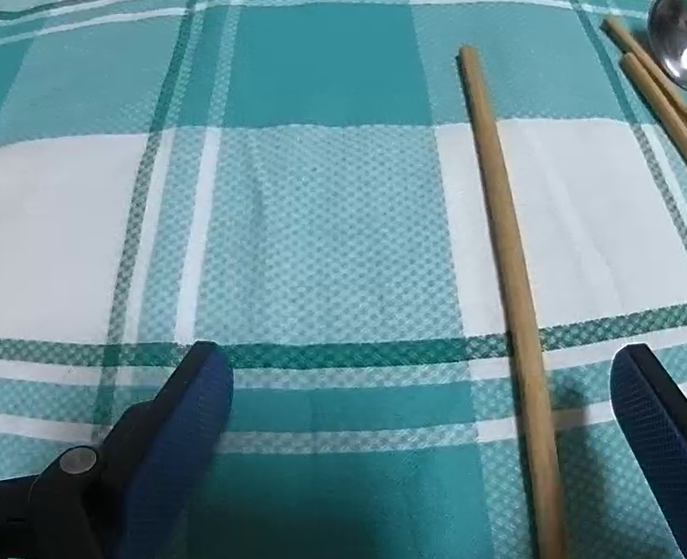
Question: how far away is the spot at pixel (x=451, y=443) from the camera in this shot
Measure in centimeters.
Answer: 12.5 cm

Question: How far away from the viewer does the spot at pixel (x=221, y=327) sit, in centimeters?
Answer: 14.0 cm

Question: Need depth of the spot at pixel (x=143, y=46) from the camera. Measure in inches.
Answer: 7.6 in

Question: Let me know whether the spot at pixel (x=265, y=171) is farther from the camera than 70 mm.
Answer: yes

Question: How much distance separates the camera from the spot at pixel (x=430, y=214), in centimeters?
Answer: 15.4 cm

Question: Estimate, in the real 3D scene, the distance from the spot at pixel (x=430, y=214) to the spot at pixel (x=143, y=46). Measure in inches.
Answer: 5.4 in

